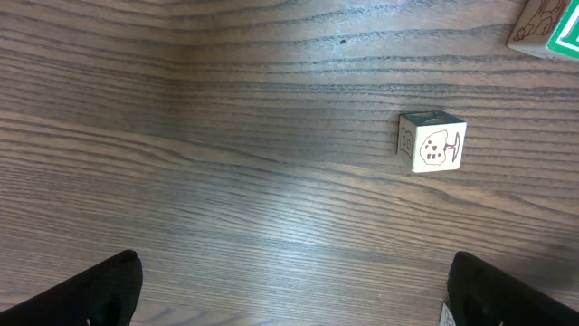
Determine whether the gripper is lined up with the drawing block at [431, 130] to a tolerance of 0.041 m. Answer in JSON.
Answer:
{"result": false}
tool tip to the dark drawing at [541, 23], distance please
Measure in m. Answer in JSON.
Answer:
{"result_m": 0.190}
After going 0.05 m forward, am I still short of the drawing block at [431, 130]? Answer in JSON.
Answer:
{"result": true}
